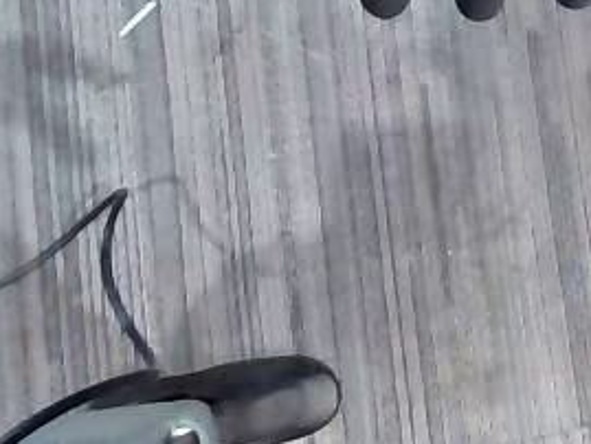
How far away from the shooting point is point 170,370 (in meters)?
0.638

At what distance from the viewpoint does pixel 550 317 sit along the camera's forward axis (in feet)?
2.137

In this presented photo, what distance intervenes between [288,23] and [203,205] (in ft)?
0.597

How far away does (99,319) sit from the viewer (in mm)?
641

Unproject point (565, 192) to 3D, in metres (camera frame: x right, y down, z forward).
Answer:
(0.266, -0.027, 0.649)

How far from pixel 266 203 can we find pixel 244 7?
0.591 ft

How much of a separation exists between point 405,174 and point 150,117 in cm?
22.8

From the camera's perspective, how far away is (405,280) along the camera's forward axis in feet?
2.121

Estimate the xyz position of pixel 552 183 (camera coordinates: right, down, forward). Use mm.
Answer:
(252, -36, 649)

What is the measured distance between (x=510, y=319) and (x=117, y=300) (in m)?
0.348

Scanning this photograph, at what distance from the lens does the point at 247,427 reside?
568 mm

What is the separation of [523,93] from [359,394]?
12.81 inches

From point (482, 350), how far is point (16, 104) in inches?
18.12

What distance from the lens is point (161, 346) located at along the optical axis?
638 millimetres

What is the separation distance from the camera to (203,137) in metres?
0.640

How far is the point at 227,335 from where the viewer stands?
64.0cm

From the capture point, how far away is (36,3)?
2.096 ft

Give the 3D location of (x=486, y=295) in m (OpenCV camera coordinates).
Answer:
(0.180, 0.072, 0.648)
